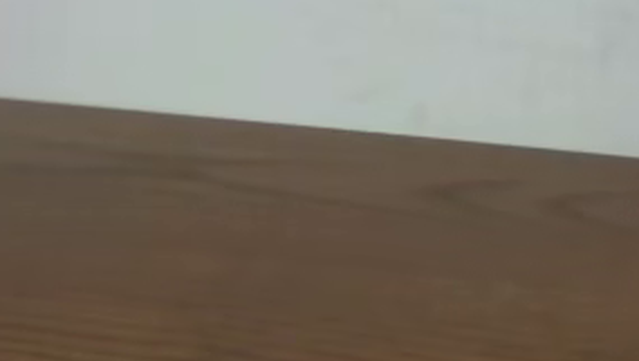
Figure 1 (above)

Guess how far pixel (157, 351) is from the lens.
~365 millimeters
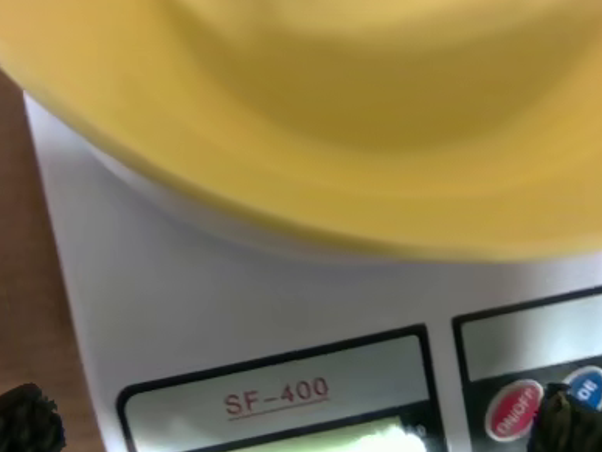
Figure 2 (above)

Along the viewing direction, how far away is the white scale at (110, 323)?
~105 millimeters
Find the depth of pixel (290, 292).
~105 millimeters
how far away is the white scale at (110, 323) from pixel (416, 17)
~84 millimeters
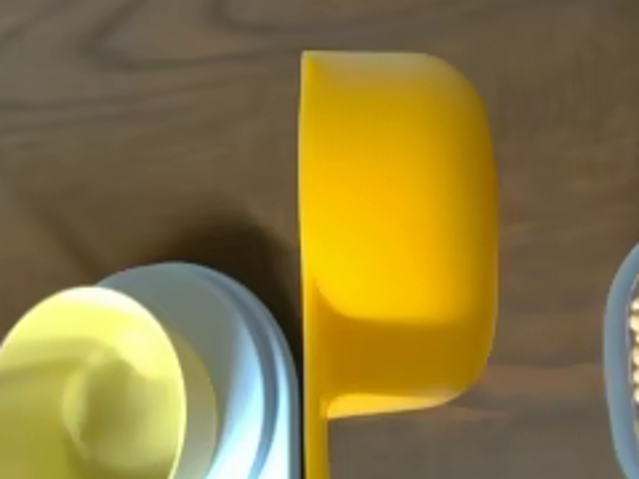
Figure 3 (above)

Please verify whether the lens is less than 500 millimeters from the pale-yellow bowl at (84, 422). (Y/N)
Y
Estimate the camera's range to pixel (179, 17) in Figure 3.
~523 millimeters
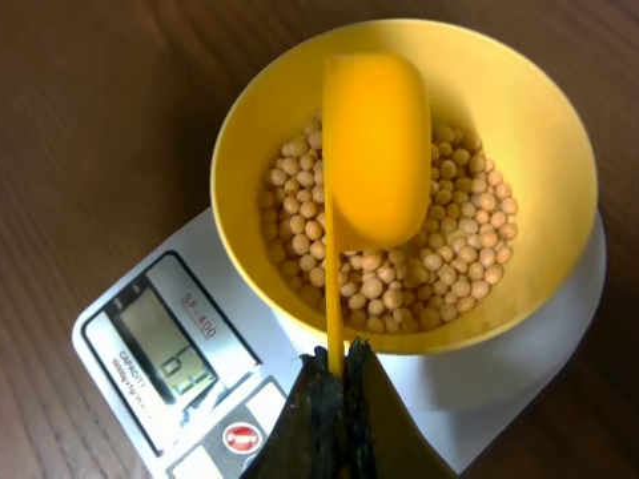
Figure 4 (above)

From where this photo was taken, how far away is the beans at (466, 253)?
~156 millimeters
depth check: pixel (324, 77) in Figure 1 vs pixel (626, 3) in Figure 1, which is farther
pixel (324, 77) in Figure 1
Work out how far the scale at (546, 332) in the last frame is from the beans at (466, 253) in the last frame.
~43 millimeters
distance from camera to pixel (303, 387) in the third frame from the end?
~106 millimeters
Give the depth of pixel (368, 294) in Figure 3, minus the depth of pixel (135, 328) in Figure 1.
-277 millimeters
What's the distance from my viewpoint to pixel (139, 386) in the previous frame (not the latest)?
~420 millimeters
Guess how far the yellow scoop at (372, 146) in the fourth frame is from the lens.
~119 millimeters
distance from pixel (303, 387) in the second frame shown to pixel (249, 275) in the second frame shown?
~27 millimeters
